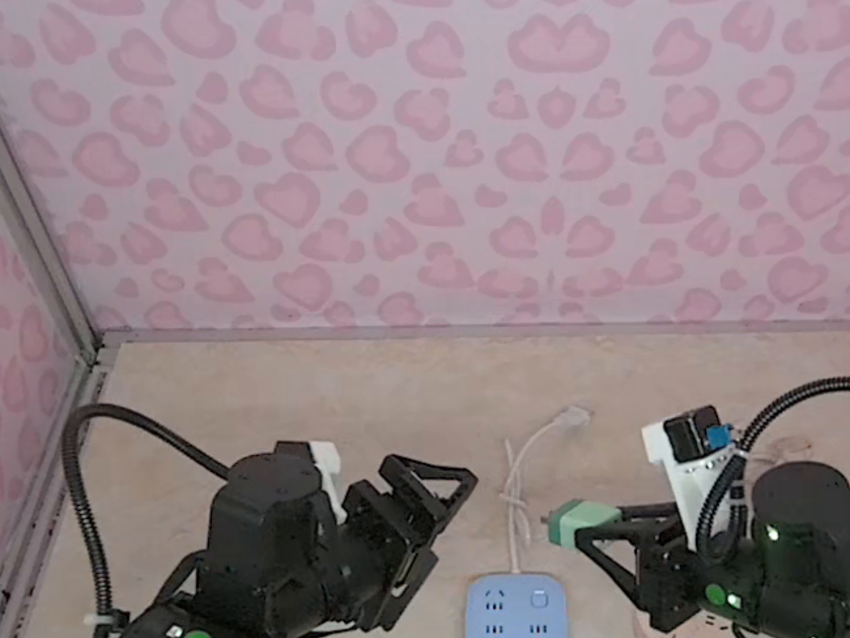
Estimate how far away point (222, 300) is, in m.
1.227
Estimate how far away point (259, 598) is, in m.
0.581
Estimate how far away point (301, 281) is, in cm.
120.9
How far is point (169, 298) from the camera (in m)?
1.229
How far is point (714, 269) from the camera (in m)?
1.201
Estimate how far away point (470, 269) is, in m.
1.197
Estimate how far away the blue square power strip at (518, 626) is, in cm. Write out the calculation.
Actual span ≈ 10.0 cm
Endpoints: (467, 626), (570, 626)
Apparent span = 570 - 467 = 103 px
Focal length ≈ 980 px
Depth = focal length * actual span / apparent span = 980 * 10.0 / 103 = 95.1 cm
